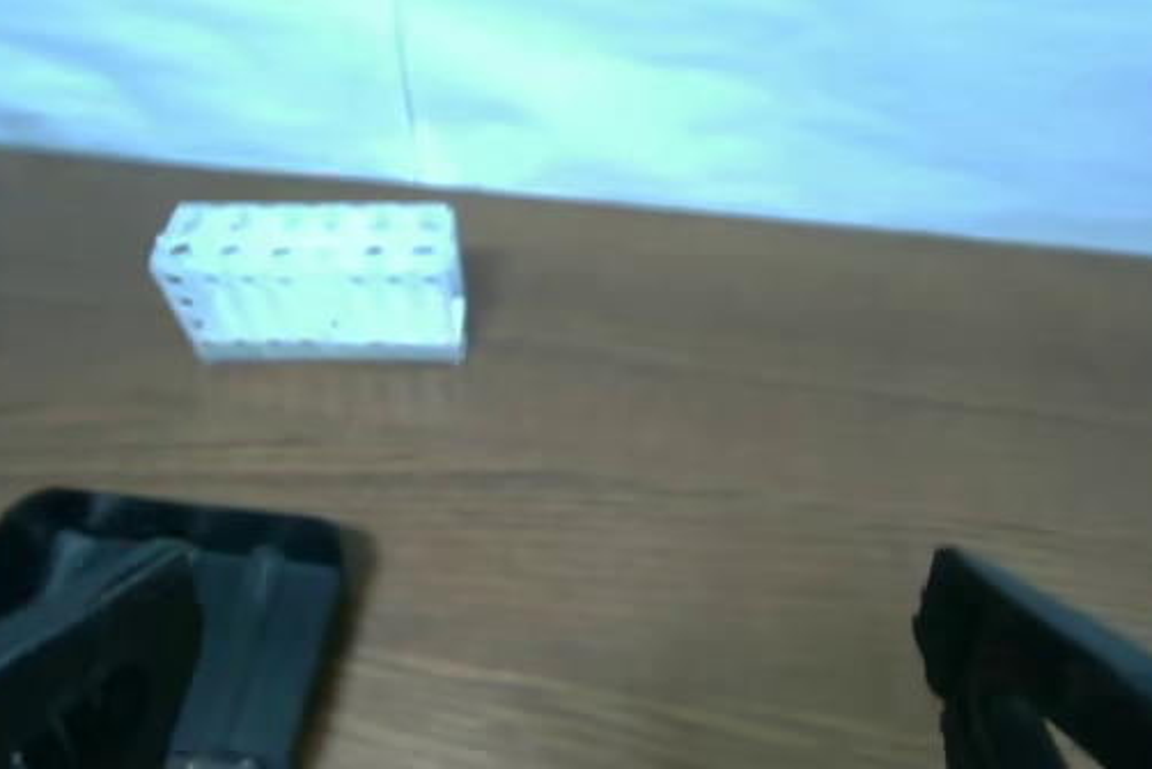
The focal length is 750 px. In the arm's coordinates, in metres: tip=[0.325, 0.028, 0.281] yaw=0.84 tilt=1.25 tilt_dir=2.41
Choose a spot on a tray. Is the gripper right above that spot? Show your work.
Tray: at (21, 563)
Spot straight below the gripper: below the picture
Offset right in the picture ≈ -0.283 m
Offset up in the picture ≈ 0.140 m
Picture right, in the arm's axes = (cos(yaw), sin(yaw)) = (cos(0.84), sin(0.84)) = (0.667, 0.745)
Picture up, in the arm's axes = (-sin(yaw), cos(yaw)) = (-0.745, 0.667)
Move = offset right × picture right + offset up × picture up = -0.283 × (0.667, 0.745) + 0.140 × (-0.745, 0.667) = (-0.293, -0.117) m
New position = tip + move = (0.325, 0.028) + (-0.293, -0.117) = (0.032, -0.089) m
Length of the move = √((-0.293)² + (-0.117)²) = 0.315 m
Lined up (within 0.02 m)? 0.315 ≥ 0.02, so no
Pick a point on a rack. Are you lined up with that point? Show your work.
Rack: at (313, 281)
Spot straight below the gripper: below the picture
Offset right in the picture ≈ -0.153 m
Offset up in the picture ≈ 0.298 m
Picture right, in the arm's axes = (cos(yaw), sin(yaw)) = (cos(0.84), sin(0.84)) = (0.667, 0.745)
Picture up, in the arm's axes = (-sin(yaw), cos(yaw)) = (-0.745, 0.667)
Move = offset right × picture right + offset up × picture up = -0.153 × (0.667, 0.745) + 0.298 × (-0.745, 0.667) = (-0.324, 0.085) m
New position = tip + move = (0.325, 0.028) + (-0.324, 0.085) = (0.001, 0.113) m
Length of the move = √((-0.324)² + 0.085²) = 0.335 m
Lined up (within 0.02 m)? 0.335 ≥ 0.02, so no
